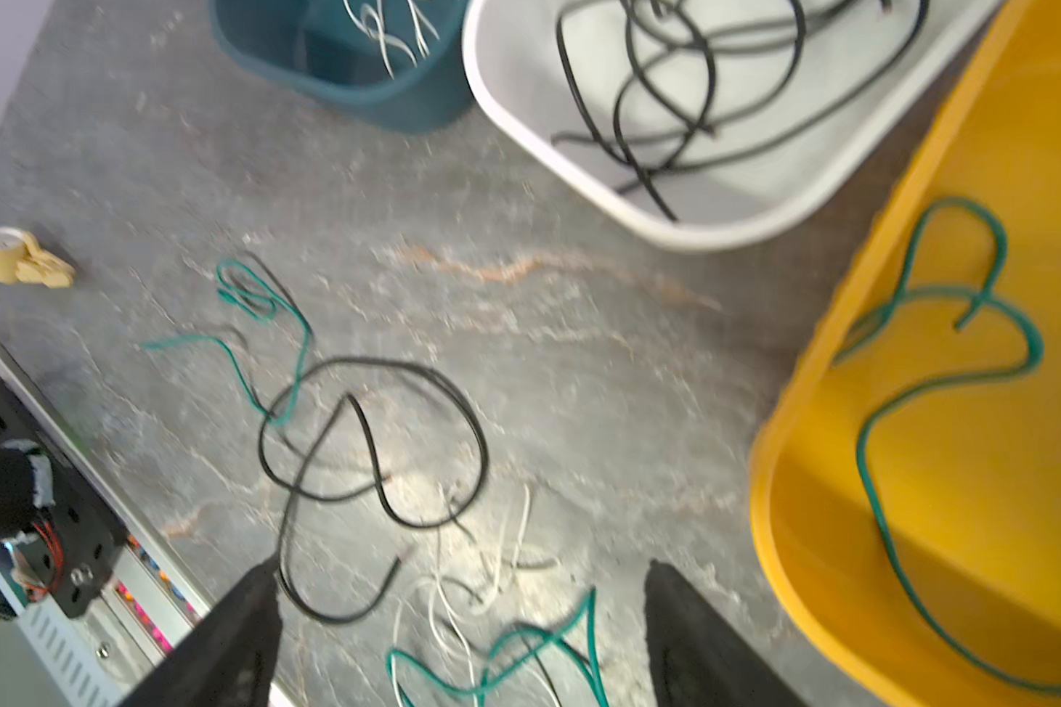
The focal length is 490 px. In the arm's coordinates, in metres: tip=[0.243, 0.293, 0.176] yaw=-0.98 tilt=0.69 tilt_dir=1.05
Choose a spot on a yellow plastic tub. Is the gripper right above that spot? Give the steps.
Yellow plastic tub: at (1038, 483)
Spot straight below the gripper: (567, 465)
Gap right in the image ≈ 0.176 m
Gap up in the image ≈ 0.001 m
Image right, in the arm's axes = (cos(yaw), sin(yaw)) = (cos(-0.98), sin(-0.98)) = (0.557, -0.830)
Image up, in the arm's axes = (-sin(yaw), cos(yaw)) = (0.830, 0.557)
Move = gap right * image right + gap up * image up = 0.176 * (0.557, -0.830) + 0.001 * (0.830, 0.557) = (0.099, -0.146) m
Goal = tip + move = (0.243, 0.293) + (0.099, -0.146) = (0.342, 0.147) m
Distance to move = sqrt(0.099^2 + (-0.146)^2) = 0.176 m
Lined up (within 0.02 m)? 0.176 >= 0.02, so no
